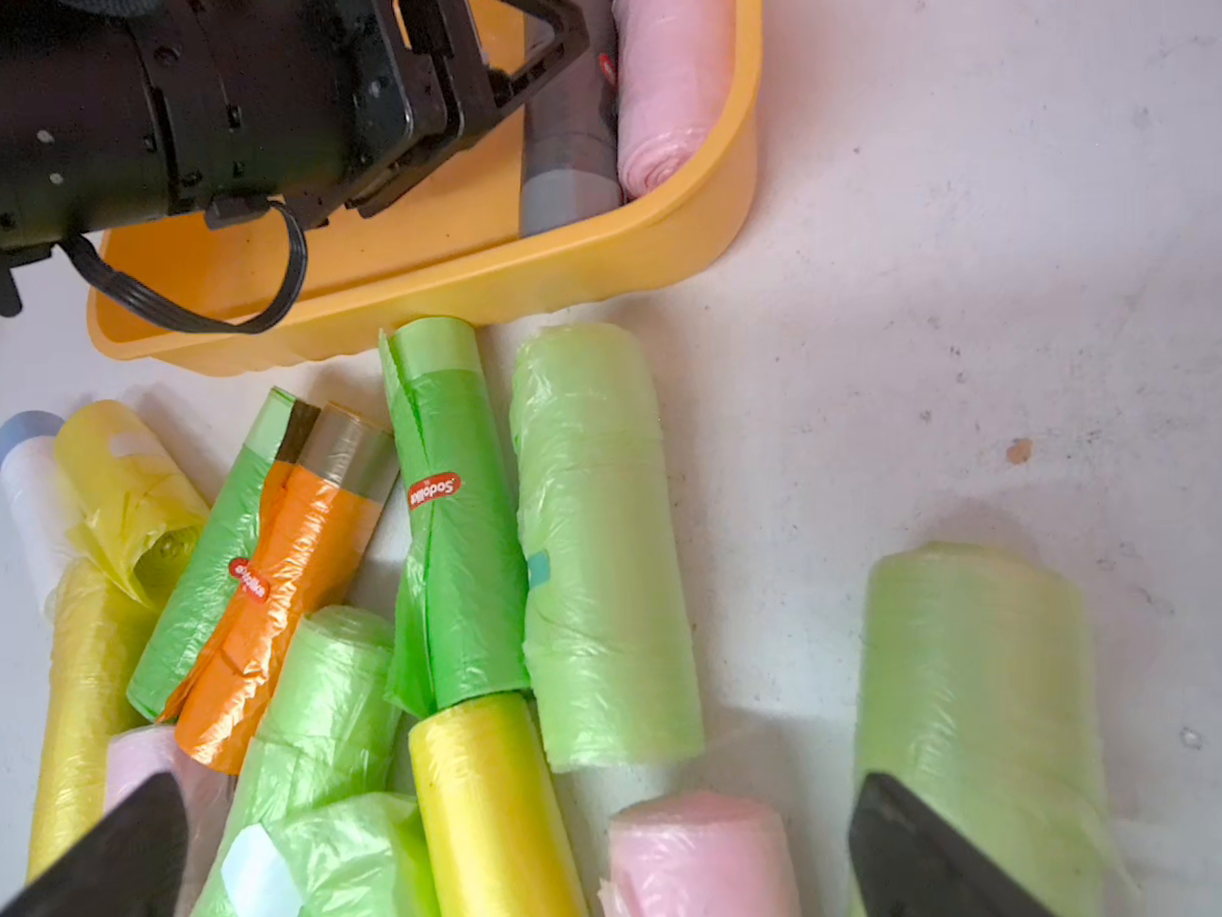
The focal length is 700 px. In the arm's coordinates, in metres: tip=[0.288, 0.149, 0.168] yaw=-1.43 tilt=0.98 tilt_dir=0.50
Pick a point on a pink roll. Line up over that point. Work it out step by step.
Pink roll: at (698, 894)
Where the gripper would land: (750, 783)
Error right in the picture: about -0.007 m
Error up in the picture: about -0.023 m
Picture right, in the arm's axes = (cos(yaw), sin(yaw)) = (cos(-1.43), sin(-1.43)) = (0.140, -0.990)
Picture up, in the arm's axes = (-sin(yaw), cos(yaw)) = (0.990, 0.140)
Move = error right * picture right + error up * picture up = -0.007 * (0.140, -0.990) + (-0.023) * (0.990, 0.140) = (-0.024, 0.004) m
Goal = tip + move = (0.288, 0.149) + (-0.024, 0.004) = (0.264, 0.153) m
Length of the move = sqrt((-0.024)^2 + 0.004^2) = 0.024 m
Lined up before moving (within 0.02 m)? 0.024 >= 0.02, so no
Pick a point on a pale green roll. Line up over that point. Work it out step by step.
Pale green roll: at (975, 657)
Where the gripper would land: (750, 783)
Error right in the picture: about 0.067 m
Error up in the picture: about 0.028 m
Picture right, in the arm's axes = (cos(yaw), sin(yaw)) = (cos(-1.43), sin(-1.43)) = (0.140, -0.990)
Picture up, in the arm's axes = (-sin(yaw), cos(yaw)) = (0.990, 0.140)
Move = error right * picture right + error up * picture up = 0.067 * (0.140, -0.990) + 0.028 * (0.990, 0.140) = (0.037, -0.062) m
Goal = tip + move = (0.288, 0.149) + (0.037, -0.062) = (0.325, 0.087) m
Length of the move = sqrt(0.037^2 + (-0.062)^2) = 0.072 m
Lined up before moving (within 0.02 m)? 0.072 >= 0.02, so no
